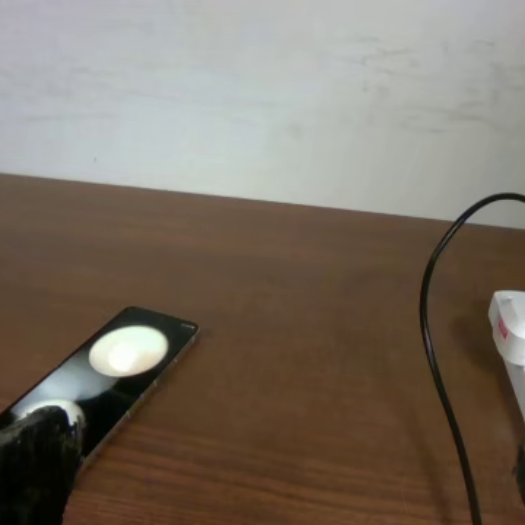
How far away along the pointing direction is the phone from the gripper fingertips (mm)?
196 mm

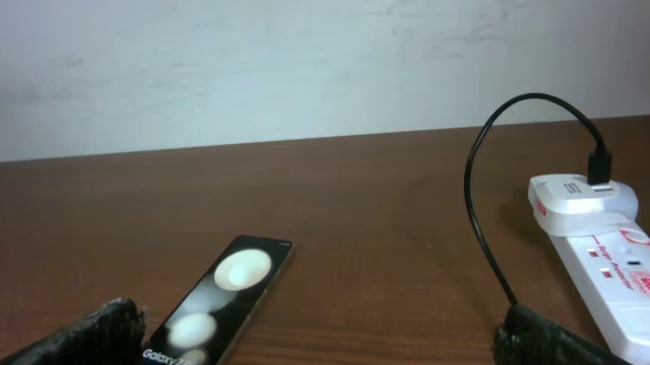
How far away along the pointing direction is the phone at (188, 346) from the gripper fingertips (mm)?
144 mm

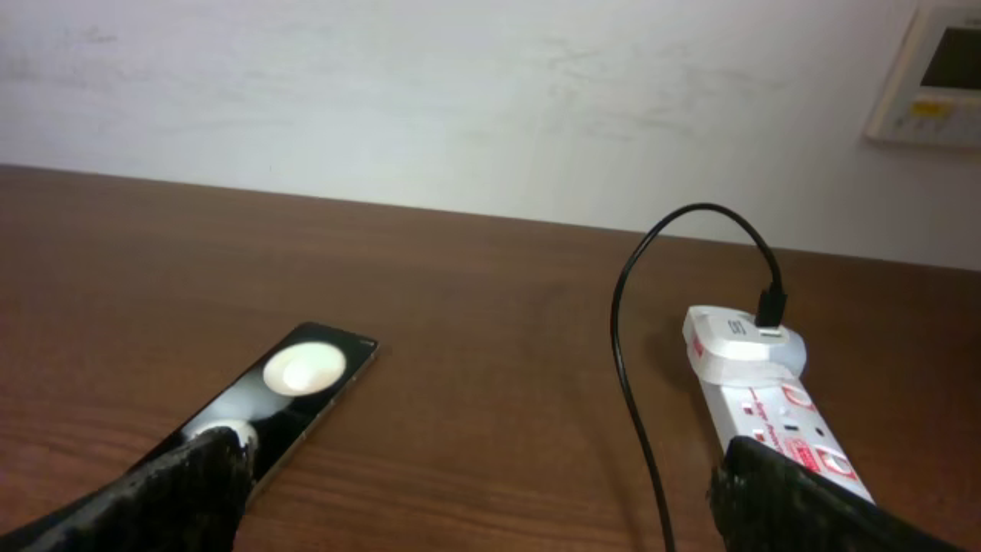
How far away along the pointing direction is the phone from the gripper fingertips (mm)?
198 mm

